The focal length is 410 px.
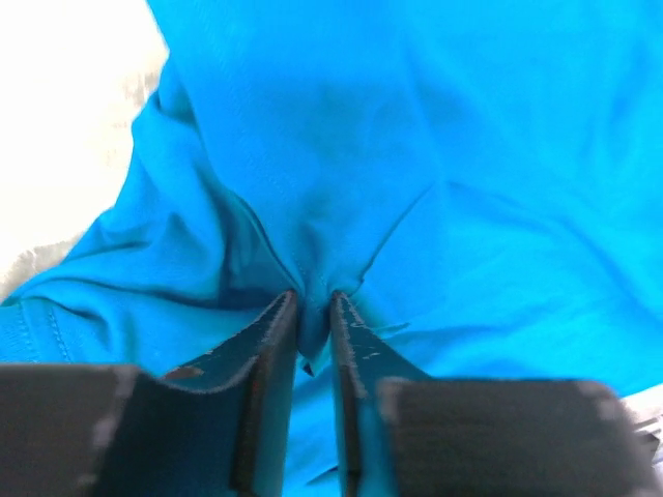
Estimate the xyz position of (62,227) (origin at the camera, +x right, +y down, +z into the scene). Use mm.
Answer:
(-101, -9, 151)

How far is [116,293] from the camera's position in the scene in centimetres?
15.0

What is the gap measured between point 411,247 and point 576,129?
0.129 metres

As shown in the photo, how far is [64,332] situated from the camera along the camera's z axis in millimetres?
146

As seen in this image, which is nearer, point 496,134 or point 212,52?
point 212,52

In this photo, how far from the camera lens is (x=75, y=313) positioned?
5.84 inches

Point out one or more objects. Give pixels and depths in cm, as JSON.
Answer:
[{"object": "teal-blue t-shirt", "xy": [435, 124], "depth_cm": 18.3}]

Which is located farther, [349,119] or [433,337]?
[433,337]

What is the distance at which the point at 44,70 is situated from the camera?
0.437ft

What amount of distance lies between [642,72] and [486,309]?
6.56 inches

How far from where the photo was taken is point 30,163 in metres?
0.140

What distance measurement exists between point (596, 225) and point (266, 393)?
0.902 feet

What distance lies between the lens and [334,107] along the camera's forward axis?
165 mm

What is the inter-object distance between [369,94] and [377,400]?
0.155 meters

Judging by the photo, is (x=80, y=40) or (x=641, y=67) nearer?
(x=80, y=40)

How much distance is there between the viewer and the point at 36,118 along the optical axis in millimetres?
137

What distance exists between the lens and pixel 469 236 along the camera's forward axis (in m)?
0.223

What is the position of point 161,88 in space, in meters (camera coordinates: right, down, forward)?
(-0.057, -0.055, 0.137)
